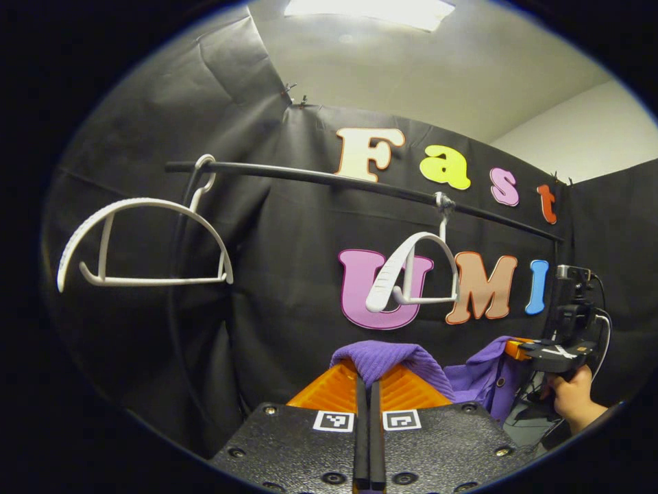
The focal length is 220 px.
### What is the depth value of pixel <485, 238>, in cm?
63.9

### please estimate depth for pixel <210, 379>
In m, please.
0.442

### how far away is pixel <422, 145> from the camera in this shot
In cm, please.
74.8

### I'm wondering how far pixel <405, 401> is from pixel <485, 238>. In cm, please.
78.3

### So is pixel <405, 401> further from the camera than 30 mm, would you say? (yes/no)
Yes.

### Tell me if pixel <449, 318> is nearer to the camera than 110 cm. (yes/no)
Yes.

